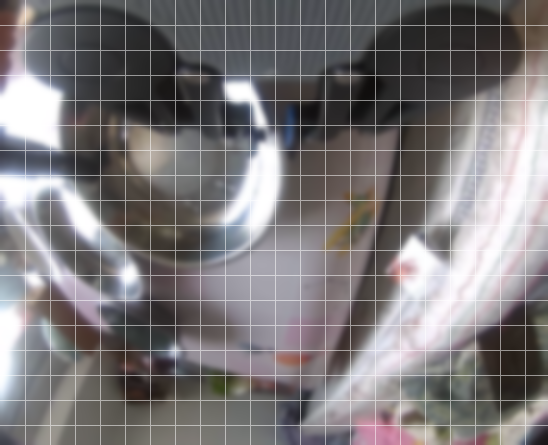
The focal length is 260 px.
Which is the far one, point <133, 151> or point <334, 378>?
Point <334, 378>
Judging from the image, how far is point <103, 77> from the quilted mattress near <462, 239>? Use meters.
Approximately 0.214 m
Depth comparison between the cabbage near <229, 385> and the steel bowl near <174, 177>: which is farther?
The cabbage
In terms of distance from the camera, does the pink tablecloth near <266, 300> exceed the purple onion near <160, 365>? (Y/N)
N
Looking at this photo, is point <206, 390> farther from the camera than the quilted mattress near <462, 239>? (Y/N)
Y
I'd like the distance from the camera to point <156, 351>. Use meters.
Approximately 0.365 m
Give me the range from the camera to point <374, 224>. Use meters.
Approximately 0.234 m
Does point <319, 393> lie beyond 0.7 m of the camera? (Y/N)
Y
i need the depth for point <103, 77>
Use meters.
Approximately 0.053 m
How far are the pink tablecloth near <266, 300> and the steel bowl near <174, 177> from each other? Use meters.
Approximately 0.181 m
